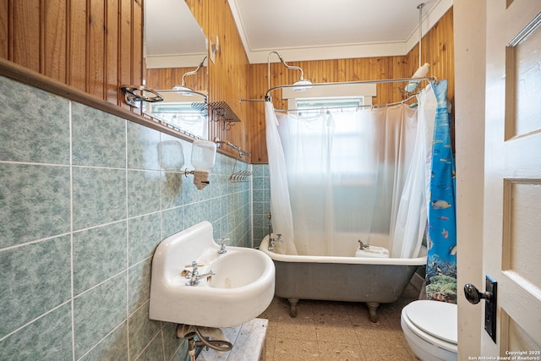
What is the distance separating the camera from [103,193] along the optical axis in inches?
24.0

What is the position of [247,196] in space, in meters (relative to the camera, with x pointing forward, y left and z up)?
(2.46, 0.27, -0.19)

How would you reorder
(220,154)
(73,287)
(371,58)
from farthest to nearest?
(371,58) > (220,154) > (73,287)

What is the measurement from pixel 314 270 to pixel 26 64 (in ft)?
6.15

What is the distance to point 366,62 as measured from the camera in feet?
8.48

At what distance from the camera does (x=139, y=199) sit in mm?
754

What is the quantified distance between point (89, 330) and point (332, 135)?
2133 mm

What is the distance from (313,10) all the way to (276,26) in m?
0.42

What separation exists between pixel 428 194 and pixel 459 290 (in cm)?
103

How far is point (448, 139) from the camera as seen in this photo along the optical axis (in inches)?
68.2

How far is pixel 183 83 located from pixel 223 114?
1.79ft

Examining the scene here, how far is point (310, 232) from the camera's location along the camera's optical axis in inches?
86.6

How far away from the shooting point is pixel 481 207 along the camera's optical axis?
0.86 m

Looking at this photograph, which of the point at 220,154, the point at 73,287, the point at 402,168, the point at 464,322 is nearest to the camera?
the point at 73,287

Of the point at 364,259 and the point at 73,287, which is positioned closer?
the point at 73,287

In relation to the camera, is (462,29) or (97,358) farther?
(462,29)

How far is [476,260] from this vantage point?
2.90ft

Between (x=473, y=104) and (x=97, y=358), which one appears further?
(x=473, y=104)

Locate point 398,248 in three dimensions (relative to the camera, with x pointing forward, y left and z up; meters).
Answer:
(2.02, -1.24, -0.66)

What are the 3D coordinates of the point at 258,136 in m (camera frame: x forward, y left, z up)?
(2.72, 0.16, 0.57)

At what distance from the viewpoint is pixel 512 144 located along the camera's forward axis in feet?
1.66

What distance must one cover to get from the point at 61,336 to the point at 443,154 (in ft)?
7.78

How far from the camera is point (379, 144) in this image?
2.15 meters
